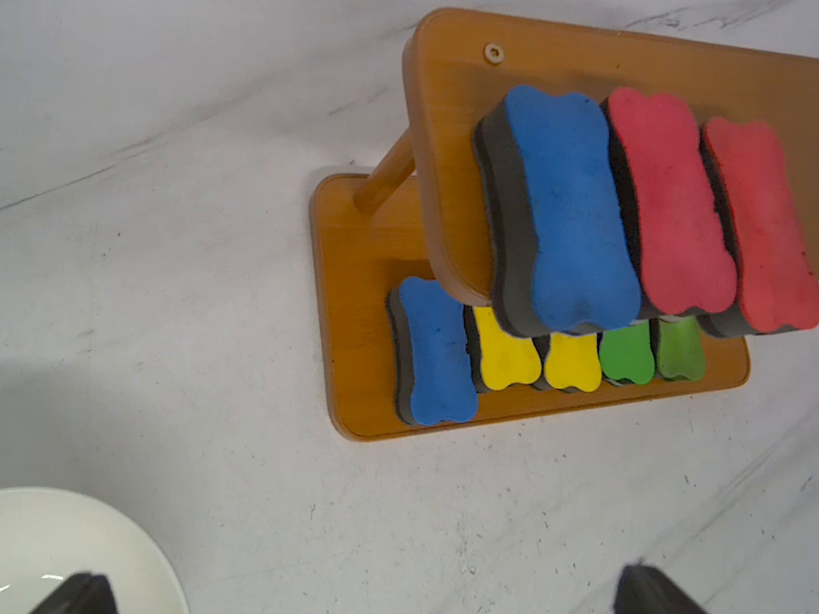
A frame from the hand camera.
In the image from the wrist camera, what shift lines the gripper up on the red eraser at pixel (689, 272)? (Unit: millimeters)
104 to the right / 8 up
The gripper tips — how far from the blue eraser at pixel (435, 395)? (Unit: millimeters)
192
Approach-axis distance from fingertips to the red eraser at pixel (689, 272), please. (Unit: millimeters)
93
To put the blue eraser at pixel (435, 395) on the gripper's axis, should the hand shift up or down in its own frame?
down
